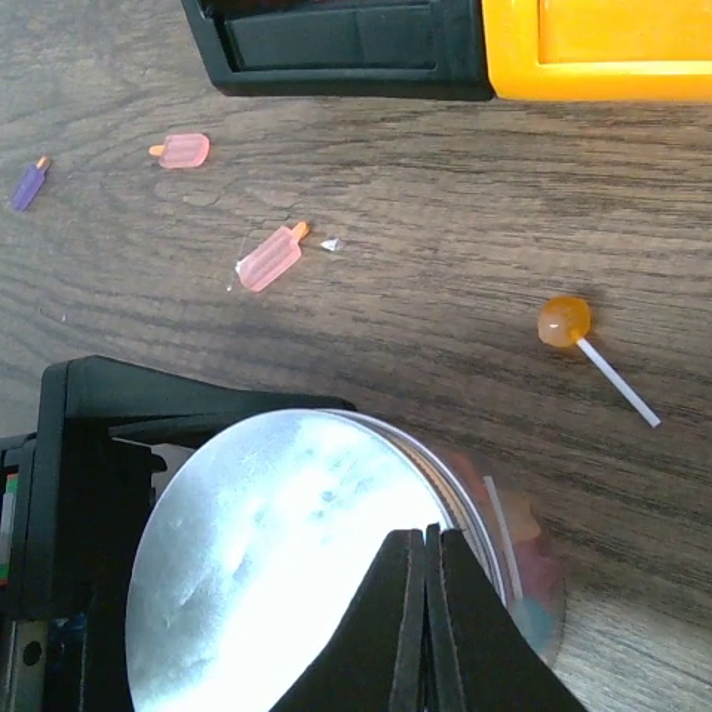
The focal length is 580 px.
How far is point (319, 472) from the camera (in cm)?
12.5
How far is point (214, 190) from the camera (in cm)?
25.7
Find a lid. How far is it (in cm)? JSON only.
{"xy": [263, 537], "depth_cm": 12.7}
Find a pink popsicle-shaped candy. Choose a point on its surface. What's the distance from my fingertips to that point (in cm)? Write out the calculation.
Where the fingertips would meet: pixel (423, 564), depth ~ 9.5 cm
Pink popsicle-shaped candy: pixel (266, 263), depth ~ 22.6 cm
Ahead = object depth - fingertip depth = 22.6 - 9.5 = 13.1 cm
Right of the fingertips ~ -5.9 cm
Down from the fingertips ~ -7.1 cm
Total distance = sqrt(ahead**2 + right**2 + down**2) = sqrt(13.1**2 + (-5.9)**2 + (-7.1)**2) = 16.0 cm
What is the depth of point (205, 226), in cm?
25.5
